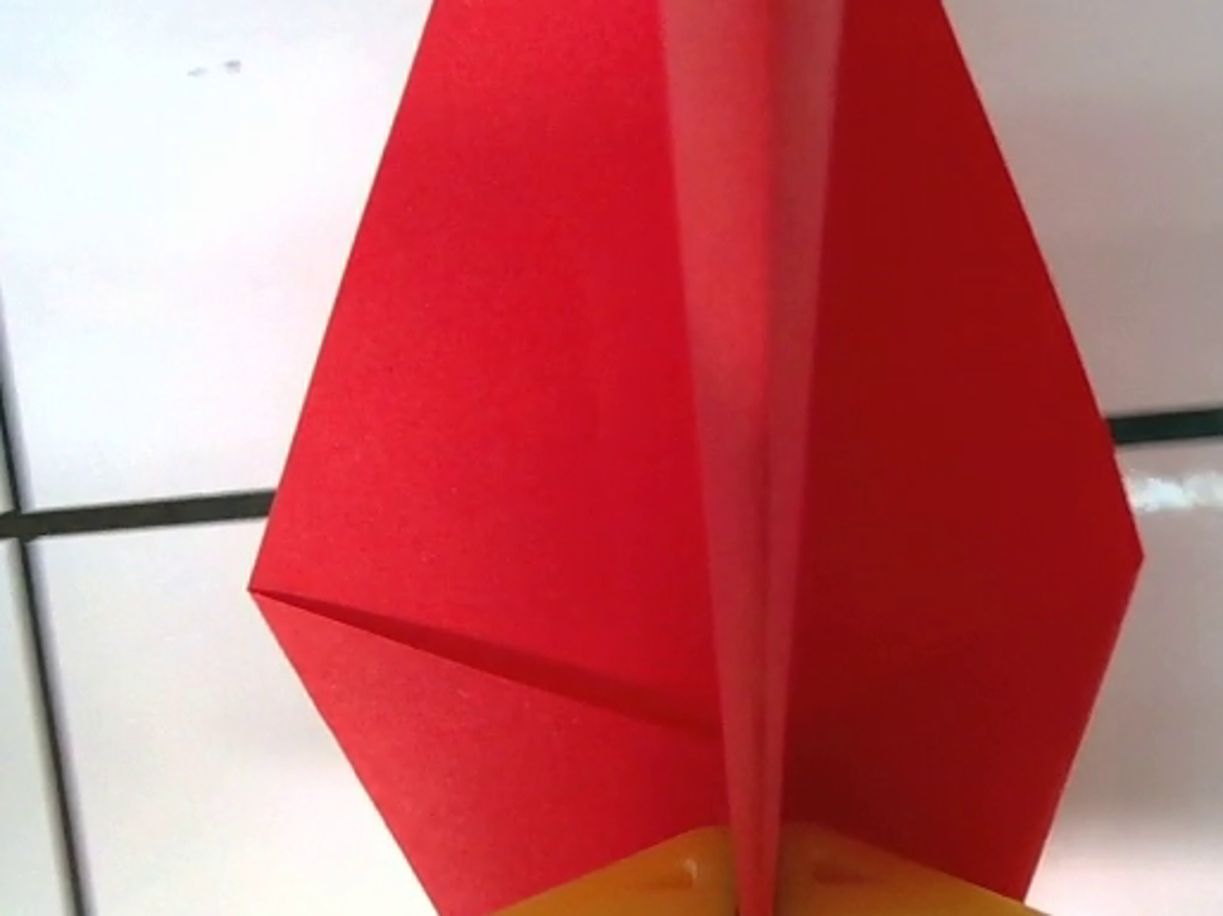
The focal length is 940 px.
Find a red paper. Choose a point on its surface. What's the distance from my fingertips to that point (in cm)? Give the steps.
Where the fingertips would meet: pixel (755, 873), depth ≈ 9.3 cm
Red paper: pixel (700, 462), depth ≈ 9.3 cm
Forward = object depth - fingertip depth = 9.3 - 9.3 = 0.0 cm
Right of the fingertips ≈ -0.5 cm
Down from the fingertips ≈ -4.1 cm
Total distance = sqrt(forward^2 + right^2 + down^2) = sqrt(0.0^2 + (-0.5)^2 + (-4.1)^2) = 4.1 cm
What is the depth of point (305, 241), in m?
0.122
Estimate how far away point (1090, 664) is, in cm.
9.4
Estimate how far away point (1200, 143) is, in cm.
10.1
